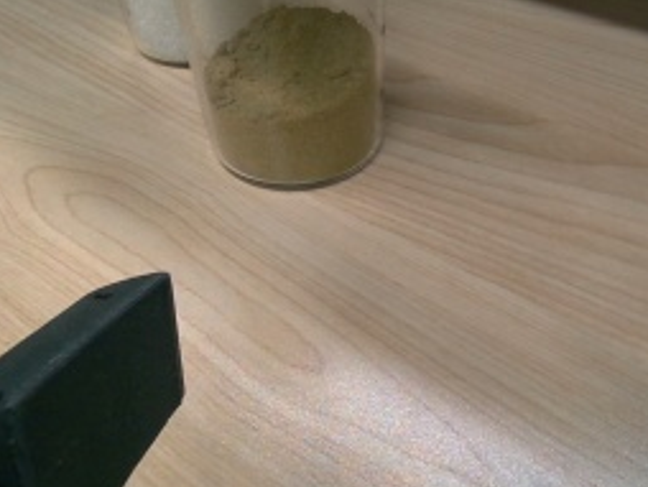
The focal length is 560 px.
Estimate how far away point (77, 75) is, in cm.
18.7
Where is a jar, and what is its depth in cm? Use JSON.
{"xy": [281, 3], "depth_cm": 11.8}
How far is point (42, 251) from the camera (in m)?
0.130
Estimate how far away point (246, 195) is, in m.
0.147
